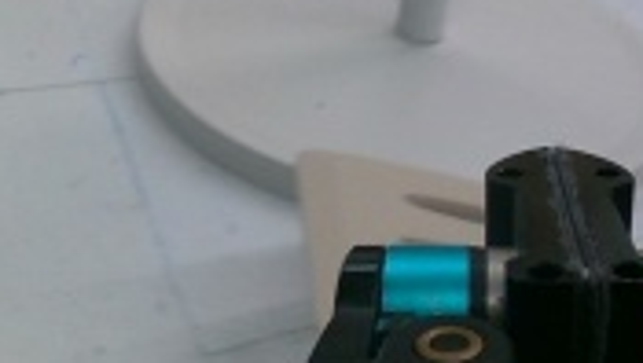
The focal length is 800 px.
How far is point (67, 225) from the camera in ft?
0.770

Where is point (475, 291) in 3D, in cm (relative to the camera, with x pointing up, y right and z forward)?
(-1.2, 1.7, 8.5)

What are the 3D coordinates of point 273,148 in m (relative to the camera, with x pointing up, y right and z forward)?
(0.010, -0.013, 0.252)

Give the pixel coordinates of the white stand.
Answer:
(406, 45)

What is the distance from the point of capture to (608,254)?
0.081 meters

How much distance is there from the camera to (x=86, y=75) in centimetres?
29.5

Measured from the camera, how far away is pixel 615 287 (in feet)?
0.250

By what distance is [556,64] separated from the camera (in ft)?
1.029

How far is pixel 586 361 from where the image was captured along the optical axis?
7.8 centimetres

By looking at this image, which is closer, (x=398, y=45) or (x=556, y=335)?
(x=556, y=335)

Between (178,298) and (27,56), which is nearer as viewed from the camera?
(178,298)

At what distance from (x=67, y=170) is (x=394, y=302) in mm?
186

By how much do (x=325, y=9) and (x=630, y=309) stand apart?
0.889 feet

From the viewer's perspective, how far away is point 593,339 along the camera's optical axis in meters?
0.078

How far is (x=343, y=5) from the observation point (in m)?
0.336

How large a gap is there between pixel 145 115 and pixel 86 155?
28 millimetres

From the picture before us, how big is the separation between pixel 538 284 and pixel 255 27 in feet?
0.818

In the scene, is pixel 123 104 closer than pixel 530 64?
Yes
